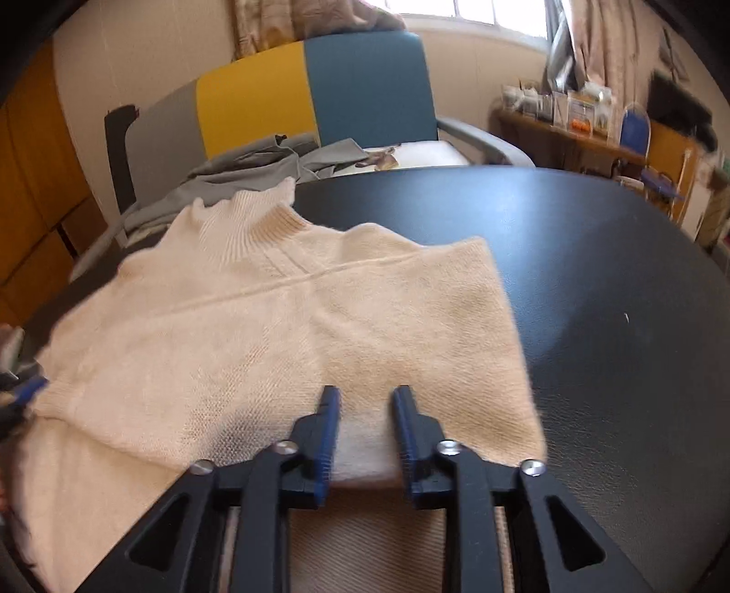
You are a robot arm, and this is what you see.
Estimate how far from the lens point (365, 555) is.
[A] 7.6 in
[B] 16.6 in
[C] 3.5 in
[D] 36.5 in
C
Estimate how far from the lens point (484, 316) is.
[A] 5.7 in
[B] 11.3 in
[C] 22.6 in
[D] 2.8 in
A
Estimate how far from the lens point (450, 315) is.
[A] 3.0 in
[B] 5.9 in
B
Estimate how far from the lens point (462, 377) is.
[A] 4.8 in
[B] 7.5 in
A
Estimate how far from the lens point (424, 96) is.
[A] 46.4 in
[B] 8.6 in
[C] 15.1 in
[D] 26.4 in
D
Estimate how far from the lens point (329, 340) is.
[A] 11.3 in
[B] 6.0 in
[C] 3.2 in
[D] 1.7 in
B
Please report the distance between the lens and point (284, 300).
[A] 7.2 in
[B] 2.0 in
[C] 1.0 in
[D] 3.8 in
A
